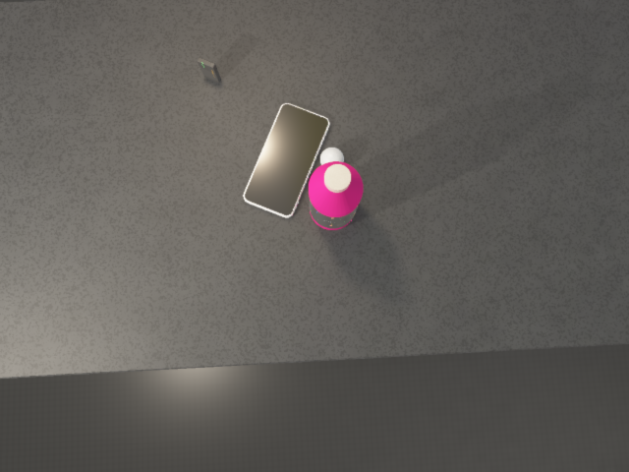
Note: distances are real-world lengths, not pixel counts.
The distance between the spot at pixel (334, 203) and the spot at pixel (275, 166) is 174 millimetres.
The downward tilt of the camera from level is 82 deg.
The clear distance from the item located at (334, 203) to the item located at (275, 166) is 15 millimetres.
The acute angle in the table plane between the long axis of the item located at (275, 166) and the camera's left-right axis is 68 deg.
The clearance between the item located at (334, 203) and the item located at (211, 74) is 219 millimetres.
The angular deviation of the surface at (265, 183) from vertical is 90 deg.
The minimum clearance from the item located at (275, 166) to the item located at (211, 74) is 100 millimetres.
